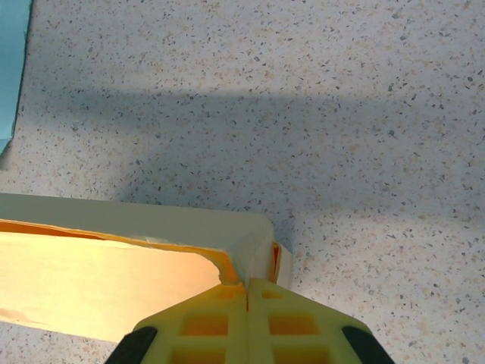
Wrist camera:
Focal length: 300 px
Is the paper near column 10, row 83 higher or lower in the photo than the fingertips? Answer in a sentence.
The paper near column 10, row 83 is higher in the photo.
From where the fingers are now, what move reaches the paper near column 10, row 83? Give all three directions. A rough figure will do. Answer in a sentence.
The fingertips will meet the paper near column 10, row 83 after a gripper-frame move of 22 cm to the left, 3 cm up and 22 cm forward.
